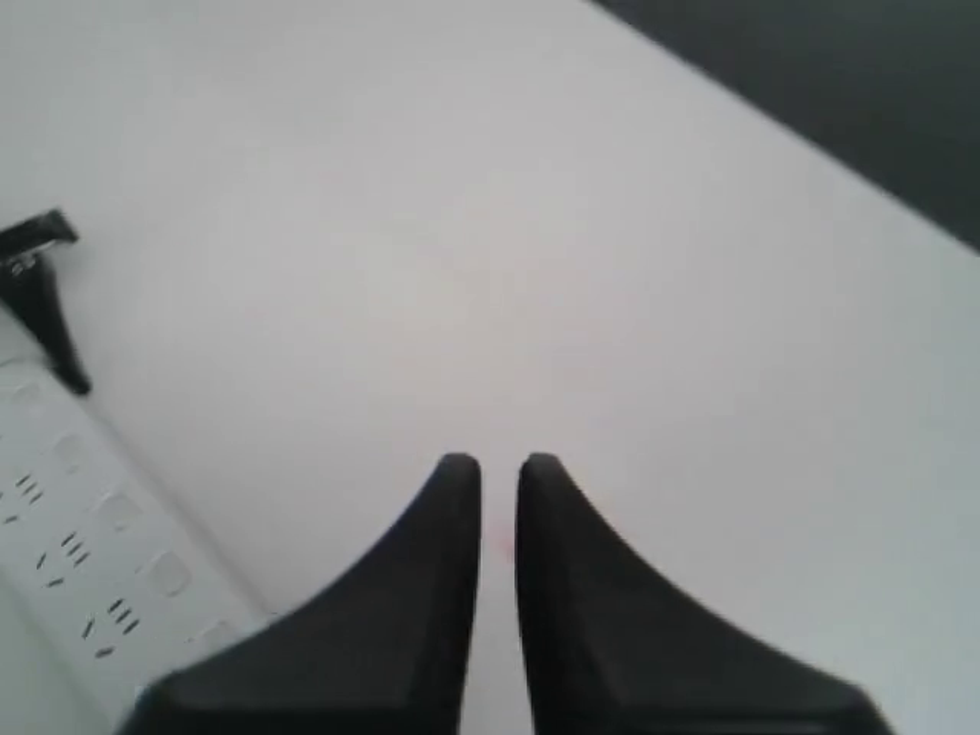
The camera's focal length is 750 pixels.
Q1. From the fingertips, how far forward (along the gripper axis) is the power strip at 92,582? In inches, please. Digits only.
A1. 7.2

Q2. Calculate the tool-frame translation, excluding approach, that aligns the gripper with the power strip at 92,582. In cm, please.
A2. left: 17.7, down: 15.1

